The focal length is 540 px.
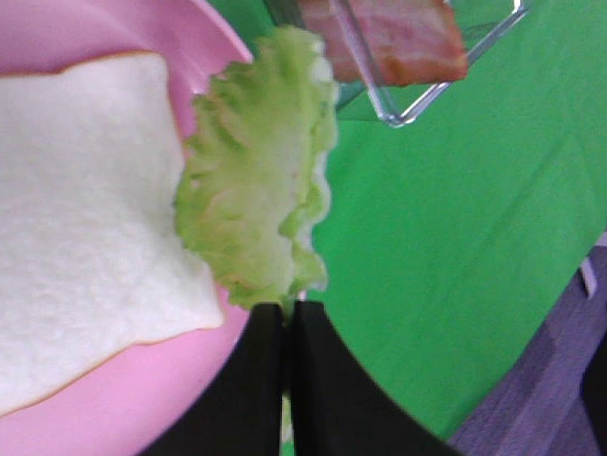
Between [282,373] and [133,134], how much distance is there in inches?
4.42

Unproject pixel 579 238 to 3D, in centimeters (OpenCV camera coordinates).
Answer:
(22.3, 0.8, 45.3)

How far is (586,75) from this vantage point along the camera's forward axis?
44.8 cm

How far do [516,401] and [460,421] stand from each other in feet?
5.39

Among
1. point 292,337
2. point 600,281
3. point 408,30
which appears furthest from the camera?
point 600,281

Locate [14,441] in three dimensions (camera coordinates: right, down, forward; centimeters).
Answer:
(-9.8, 7.2, 18.5)

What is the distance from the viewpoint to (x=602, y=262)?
213.3 cm

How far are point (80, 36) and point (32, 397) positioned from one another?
0.393 feet

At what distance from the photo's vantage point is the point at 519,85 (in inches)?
15.21

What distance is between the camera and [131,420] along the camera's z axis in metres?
0.21

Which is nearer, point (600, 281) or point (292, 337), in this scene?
point (292, 337)

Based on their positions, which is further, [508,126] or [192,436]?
[508,126]

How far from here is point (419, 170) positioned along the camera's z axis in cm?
32.2

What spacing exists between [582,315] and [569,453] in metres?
0.50

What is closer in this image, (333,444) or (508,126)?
(333,444)

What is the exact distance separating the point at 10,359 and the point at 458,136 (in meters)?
0.28

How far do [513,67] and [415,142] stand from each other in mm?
118

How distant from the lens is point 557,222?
0.43 m

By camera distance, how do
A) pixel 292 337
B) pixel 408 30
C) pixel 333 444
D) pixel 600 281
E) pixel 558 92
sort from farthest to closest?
pixel 600 281, pixel 558 92, pixel 408 30, pixel 292 337, pixel 333 444

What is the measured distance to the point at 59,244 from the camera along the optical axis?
167mm

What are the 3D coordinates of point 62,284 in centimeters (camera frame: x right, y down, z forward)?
(-7.6, 1.8, 17.0)

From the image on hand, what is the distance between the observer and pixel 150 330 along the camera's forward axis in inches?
7.69

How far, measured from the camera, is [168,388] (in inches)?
8.65
